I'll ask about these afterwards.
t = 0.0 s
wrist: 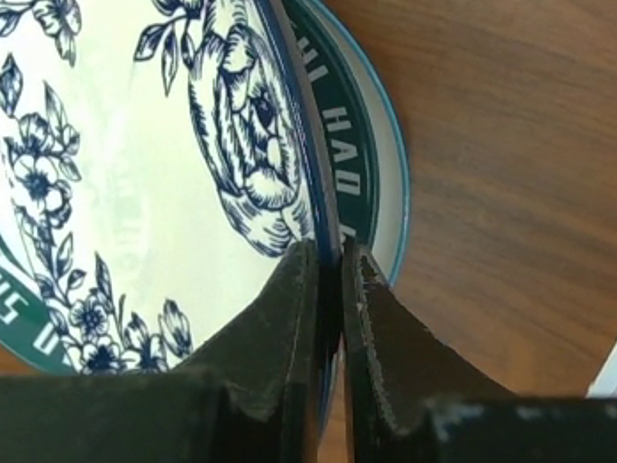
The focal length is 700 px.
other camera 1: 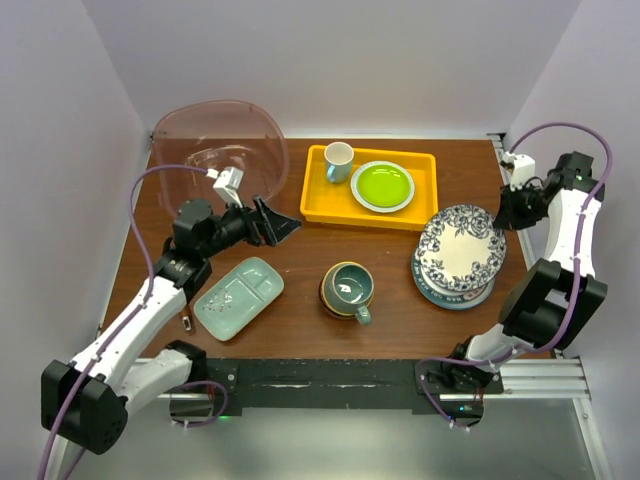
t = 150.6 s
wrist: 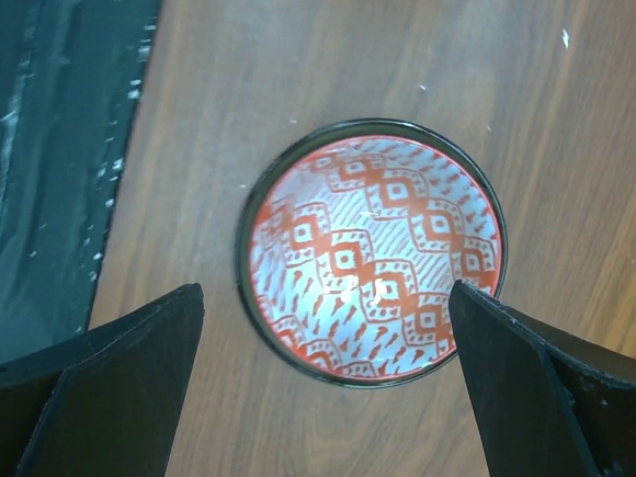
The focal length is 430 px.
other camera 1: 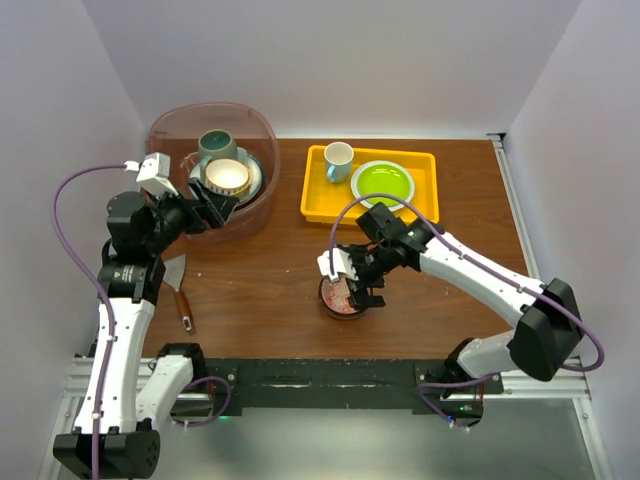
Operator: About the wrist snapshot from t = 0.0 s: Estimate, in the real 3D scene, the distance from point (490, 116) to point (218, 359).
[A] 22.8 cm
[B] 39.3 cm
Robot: A
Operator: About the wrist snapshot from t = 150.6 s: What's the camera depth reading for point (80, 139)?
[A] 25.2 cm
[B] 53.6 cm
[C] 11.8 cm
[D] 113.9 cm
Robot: A
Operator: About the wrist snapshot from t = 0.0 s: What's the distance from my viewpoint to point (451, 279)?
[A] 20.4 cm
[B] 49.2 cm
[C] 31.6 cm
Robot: C
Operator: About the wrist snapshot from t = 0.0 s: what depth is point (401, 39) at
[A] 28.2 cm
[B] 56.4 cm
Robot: A
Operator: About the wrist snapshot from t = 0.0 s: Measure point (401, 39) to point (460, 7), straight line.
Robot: 2.7 cm.
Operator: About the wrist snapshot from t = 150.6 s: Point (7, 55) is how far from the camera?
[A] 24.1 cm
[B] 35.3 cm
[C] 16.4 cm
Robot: A
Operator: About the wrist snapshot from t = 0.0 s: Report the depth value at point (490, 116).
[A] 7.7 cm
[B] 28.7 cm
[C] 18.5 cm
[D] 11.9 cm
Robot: B
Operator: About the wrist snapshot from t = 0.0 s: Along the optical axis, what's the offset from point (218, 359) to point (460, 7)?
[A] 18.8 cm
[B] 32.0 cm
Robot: A
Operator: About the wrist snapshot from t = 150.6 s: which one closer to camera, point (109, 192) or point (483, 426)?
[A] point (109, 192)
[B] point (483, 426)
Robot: B
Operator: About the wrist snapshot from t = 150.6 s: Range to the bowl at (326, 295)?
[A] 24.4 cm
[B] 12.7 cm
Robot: A
